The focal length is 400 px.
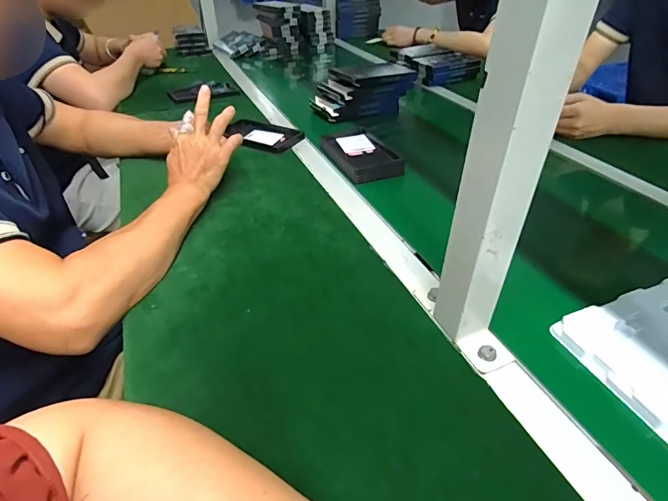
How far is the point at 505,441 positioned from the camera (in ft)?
1.045

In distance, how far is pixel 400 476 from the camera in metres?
0.299

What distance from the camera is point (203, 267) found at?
0.490 m

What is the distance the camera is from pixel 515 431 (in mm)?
326

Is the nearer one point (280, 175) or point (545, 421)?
point (545, 421)

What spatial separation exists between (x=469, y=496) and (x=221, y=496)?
0.571ft

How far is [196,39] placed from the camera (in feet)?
4.569

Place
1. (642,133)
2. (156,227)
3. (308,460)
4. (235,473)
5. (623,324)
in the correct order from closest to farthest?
(235,473) → (308,460) → (623,324) → (156,227) → (642,133)

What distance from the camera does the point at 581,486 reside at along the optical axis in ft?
0.964

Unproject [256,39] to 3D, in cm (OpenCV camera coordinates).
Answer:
(-26.8, -73.0, 140.2)

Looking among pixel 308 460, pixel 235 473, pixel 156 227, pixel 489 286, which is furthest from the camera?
pixel 156 227

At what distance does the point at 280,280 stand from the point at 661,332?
0.398m

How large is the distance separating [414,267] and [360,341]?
136 millimetres

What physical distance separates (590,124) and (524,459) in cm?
70.7

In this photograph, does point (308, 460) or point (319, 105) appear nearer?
point (308, 460)

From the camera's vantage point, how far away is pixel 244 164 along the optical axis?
71.6 cm

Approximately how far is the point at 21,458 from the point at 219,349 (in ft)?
0.611

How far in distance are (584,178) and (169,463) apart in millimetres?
1291

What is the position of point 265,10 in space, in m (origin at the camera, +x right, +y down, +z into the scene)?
(-0.243, -0.855, 1.440)

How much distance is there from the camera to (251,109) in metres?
1.039

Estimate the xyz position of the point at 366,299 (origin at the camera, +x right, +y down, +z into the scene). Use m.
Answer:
(0.036, 0.054, 0.444)

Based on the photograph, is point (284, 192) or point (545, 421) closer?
point (545, 421)

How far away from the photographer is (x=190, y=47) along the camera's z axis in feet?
4.625
